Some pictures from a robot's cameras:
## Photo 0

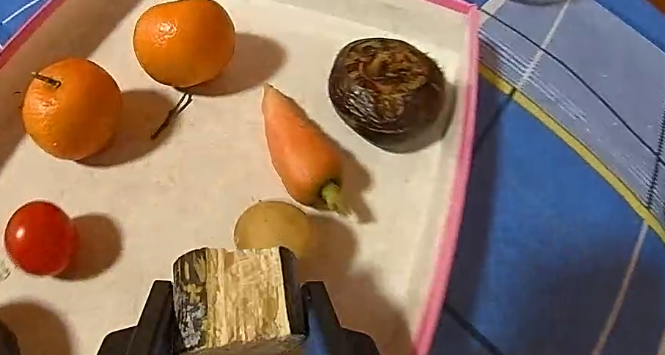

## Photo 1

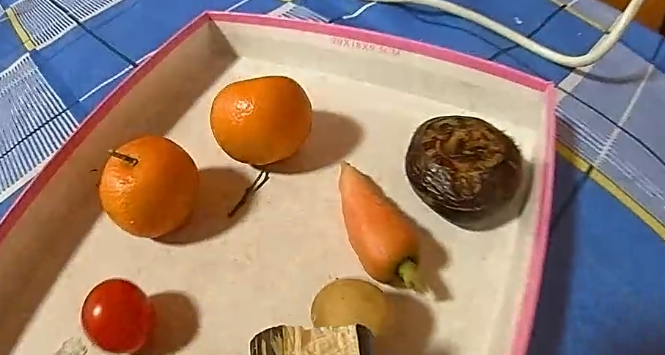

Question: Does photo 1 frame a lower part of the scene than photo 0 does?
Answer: no

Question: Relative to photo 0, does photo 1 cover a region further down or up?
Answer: up

